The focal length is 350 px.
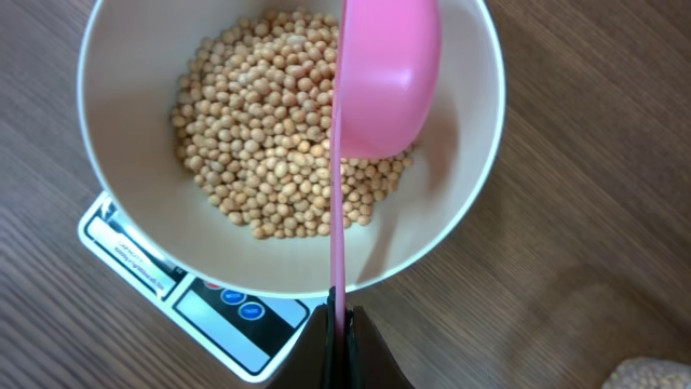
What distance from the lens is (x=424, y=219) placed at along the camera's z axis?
0.15 meters

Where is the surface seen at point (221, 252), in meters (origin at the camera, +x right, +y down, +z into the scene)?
(-0.052, 0.025, 0.152)

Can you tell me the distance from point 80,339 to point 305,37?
0.23 m

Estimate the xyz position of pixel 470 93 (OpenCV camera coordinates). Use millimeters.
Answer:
(57, -44, 154)

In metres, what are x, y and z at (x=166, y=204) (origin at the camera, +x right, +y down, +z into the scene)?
(-0.077, 0.005, 0.152)

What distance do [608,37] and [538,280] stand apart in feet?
0.61

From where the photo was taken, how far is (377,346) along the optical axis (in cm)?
7.0

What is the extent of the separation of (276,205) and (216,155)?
0.04 meters

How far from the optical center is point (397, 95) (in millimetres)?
110

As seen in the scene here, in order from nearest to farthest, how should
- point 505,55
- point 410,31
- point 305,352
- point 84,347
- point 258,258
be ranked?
point 305,352, point 410,31, point 258,258, point 84,347, point 505,55

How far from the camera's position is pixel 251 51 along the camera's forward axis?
0.18 meters

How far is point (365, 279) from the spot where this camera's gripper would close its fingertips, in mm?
40

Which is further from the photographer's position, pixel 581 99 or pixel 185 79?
pixel 581 99

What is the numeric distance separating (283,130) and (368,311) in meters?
0.13

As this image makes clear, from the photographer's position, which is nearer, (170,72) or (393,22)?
(393,22)

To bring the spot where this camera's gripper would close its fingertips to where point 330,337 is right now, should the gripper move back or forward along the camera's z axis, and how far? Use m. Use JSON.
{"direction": "back", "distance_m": 0.020}

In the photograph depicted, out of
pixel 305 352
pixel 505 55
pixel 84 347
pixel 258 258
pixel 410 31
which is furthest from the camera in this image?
pixel 505 55

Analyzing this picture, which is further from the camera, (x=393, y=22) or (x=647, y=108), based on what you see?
(x=647, y=108)

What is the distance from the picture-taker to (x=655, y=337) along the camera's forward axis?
0.24 metres

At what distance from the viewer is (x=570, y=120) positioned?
24.9 cm

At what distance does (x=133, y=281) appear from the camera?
213 millimetres

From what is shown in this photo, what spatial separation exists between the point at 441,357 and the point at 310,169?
0.511 feet

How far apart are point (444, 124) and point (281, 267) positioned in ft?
0.35

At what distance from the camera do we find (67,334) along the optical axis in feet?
0.73

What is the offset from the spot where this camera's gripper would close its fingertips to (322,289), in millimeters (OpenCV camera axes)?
(-7, 1, 39)

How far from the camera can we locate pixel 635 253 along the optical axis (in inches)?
9.61

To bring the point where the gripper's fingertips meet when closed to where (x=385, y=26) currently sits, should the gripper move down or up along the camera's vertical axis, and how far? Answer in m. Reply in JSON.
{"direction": "up", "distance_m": 0.086}
